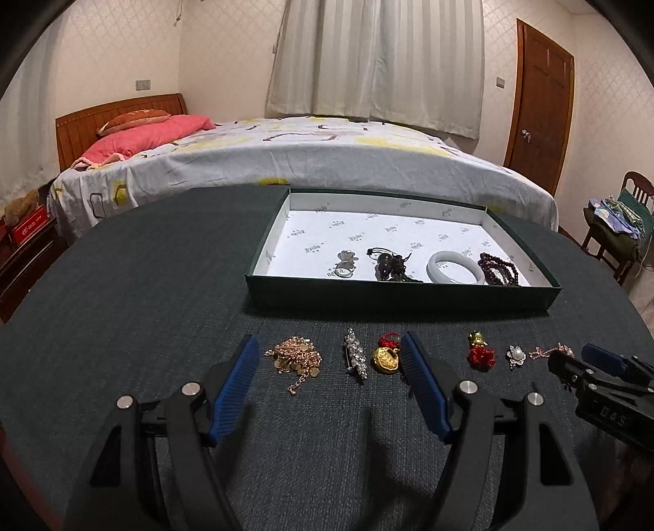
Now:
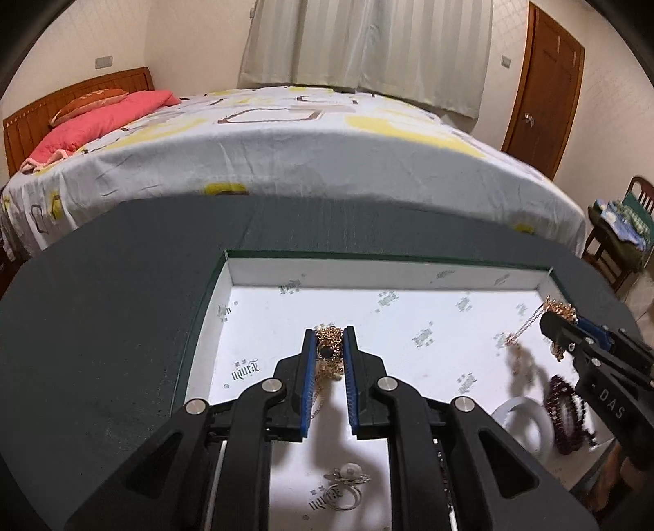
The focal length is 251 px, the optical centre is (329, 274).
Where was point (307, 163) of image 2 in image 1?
[329, 165]
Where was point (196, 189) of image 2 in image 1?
[253, 181]
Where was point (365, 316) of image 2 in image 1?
[360, 221]
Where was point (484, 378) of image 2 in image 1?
[428, 246]
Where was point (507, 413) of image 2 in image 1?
[445, 260]
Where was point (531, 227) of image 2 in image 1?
[499, 207]
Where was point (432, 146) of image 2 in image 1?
[411, 152]
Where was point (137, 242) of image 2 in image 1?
[219, 201]
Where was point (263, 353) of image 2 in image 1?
[307, 228]
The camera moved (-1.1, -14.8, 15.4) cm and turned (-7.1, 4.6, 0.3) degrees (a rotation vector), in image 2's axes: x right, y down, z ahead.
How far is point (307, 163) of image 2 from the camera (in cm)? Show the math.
In image 1: (329, 165)
Lens distortion: too large to triangulate
Estimated depth: about 34.4 cm
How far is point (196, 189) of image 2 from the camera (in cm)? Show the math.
In image 1: (253, 181)
Lens distortion: too large to triangulate
Estimated depth: about 35.0 cm
